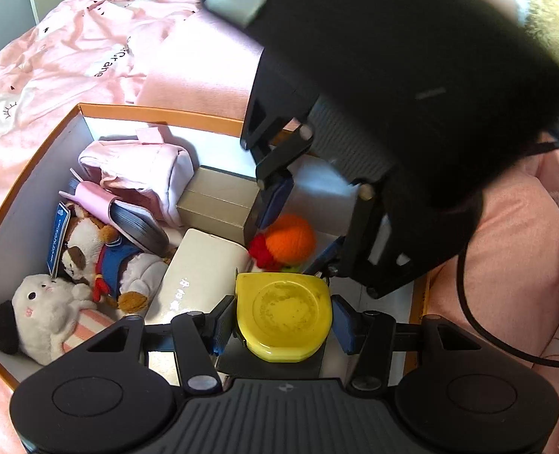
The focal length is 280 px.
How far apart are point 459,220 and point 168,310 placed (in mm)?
194

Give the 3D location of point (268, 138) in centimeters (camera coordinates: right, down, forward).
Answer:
(-0.6, -5.1, 15.6)

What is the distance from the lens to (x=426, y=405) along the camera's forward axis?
46 millimetres

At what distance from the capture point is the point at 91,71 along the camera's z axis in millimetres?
358

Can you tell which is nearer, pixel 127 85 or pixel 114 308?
pixel 114 308

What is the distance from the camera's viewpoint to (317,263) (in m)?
0.168

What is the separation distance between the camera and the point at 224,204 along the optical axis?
0.209 meters

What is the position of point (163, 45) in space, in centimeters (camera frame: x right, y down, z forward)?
(-13.7, -21.5, 26.0)

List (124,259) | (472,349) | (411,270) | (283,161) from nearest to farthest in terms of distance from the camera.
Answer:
(472,349), (411,270), (283,161), (124,259)

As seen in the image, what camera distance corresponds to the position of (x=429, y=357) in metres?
0.065

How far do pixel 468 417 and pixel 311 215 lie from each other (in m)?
0.213

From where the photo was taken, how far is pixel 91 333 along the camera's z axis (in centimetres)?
15.5

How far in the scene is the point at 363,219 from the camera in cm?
12.4

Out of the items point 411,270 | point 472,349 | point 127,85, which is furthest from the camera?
point 127,85

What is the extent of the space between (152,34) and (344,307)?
49.8 centimetres

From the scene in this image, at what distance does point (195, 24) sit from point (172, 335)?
327mm

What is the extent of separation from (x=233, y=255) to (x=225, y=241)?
0.014 metres

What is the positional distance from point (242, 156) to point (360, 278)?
0.406 feet

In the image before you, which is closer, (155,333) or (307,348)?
(155,333)

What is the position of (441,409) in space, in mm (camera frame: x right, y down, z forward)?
(35, 39, 44)

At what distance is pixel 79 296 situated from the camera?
6.76 inches

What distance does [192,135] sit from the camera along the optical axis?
0.197 metres

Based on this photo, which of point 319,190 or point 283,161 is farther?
point 319,190
